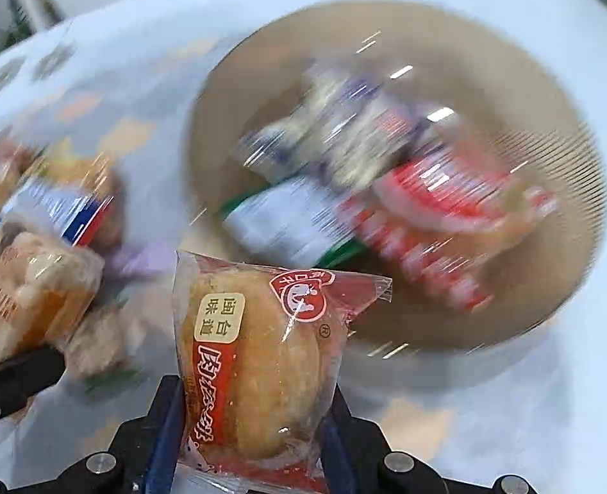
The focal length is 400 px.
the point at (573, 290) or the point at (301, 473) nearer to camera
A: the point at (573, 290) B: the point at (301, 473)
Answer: B
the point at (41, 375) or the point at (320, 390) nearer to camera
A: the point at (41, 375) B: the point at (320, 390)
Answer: B
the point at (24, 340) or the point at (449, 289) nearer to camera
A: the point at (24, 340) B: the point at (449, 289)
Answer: A
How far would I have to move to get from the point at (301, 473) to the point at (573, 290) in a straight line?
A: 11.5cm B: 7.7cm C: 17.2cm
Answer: C
